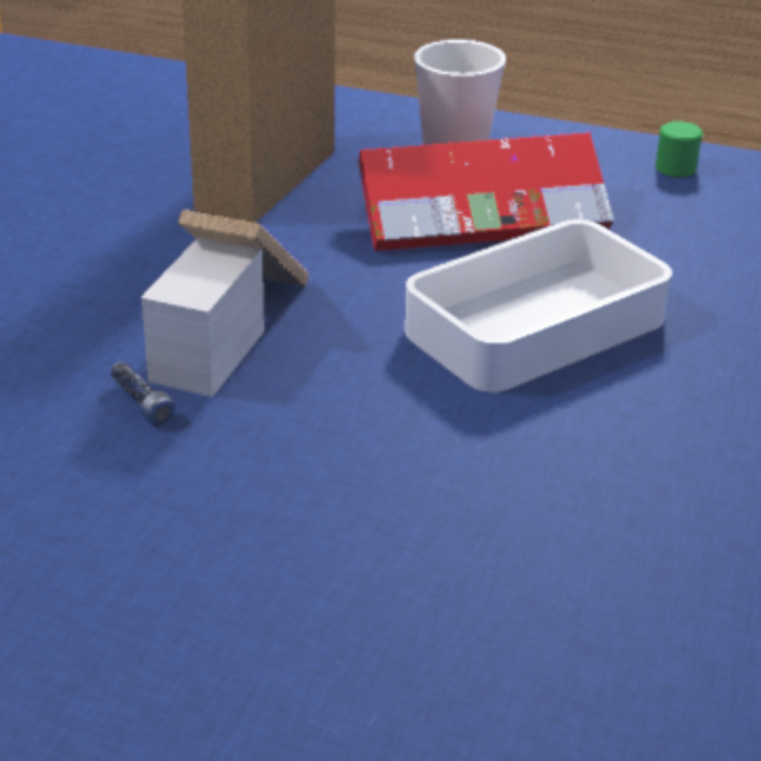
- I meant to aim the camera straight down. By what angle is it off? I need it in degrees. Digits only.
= 55
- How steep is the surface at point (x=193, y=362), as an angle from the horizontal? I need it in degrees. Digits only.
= 90
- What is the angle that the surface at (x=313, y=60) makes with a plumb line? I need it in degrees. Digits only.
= 0
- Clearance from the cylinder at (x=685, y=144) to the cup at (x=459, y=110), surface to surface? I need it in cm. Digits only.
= 12.4
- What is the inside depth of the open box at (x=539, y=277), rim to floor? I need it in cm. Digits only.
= 3.1
